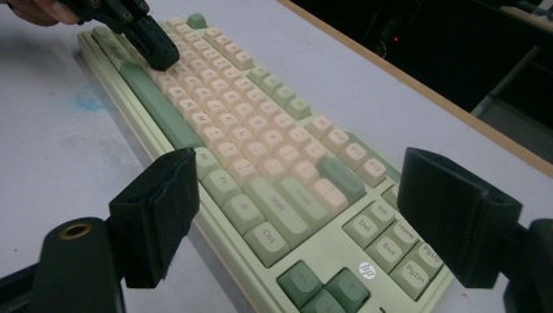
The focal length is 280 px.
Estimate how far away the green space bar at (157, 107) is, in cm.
21.6
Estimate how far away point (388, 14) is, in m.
1.747
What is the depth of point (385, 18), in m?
1.758
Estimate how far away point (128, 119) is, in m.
0.229
